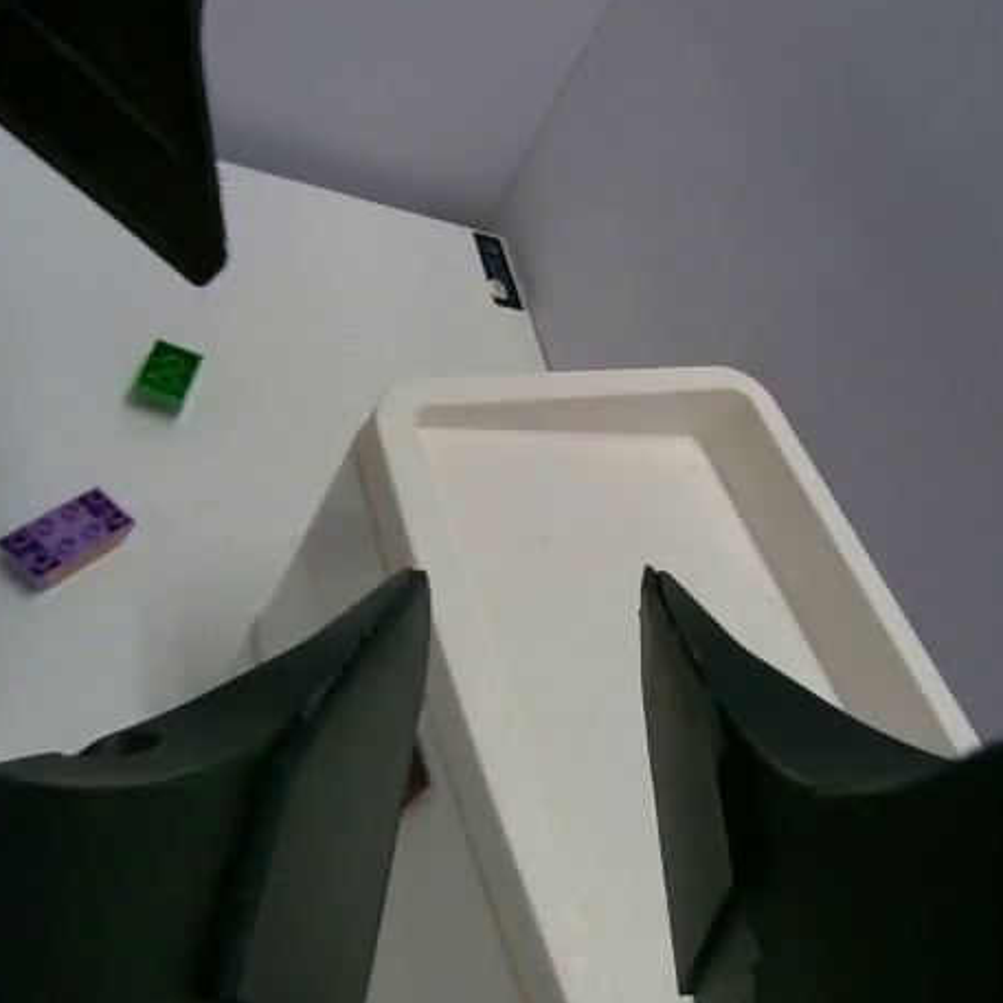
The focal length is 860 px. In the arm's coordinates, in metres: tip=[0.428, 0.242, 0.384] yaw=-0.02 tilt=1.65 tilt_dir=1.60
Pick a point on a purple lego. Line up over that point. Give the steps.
Purple lego: pixel (84, 527)
Going straight down, the gripper lands: below the image
Offset right in the image ≈ -0.100 m
Offset up in the image ≈ 0.225 m
Image right, in the arm's axes = (cos(yaw), sin(yaw)) = (cos(-0.02), sin(-0.02)) = (1.000, -0.020)
Image up, in the arm's axes = (-sin(yaw), cos(yaw)) = (0.020, 1.000)
Move = offset right · image right + offset up · image up = -0.100 · (1.000, -0.020) + 0.225 · (0.020, 1.000) = (-0.096, 0.227) m
New position = tip + move = (0.428, 0.242) + (-0.096, 0.227) = (0.332, 0.469) m
Length of the move = √((-0.096)² + 0.227²) = 0.246 m
Already lined up (within 0.02 m)? 0.246 ≥ 0.02, so no
